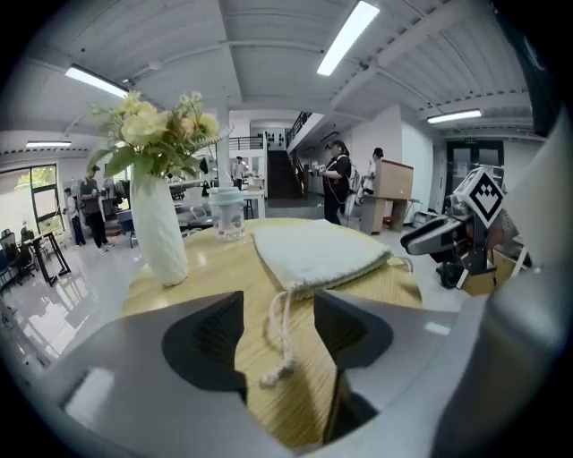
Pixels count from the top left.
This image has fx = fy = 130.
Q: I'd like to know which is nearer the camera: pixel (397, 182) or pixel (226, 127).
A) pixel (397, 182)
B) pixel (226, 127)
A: A
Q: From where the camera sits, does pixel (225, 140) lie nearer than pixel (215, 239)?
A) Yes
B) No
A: B
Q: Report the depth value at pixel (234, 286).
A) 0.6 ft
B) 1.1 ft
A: A
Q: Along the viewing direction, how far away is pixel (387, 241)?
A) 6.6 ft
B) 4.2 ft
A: A
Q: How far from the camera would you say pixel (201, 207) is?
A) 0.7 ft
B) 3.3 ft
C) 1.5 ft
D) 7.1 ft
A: D
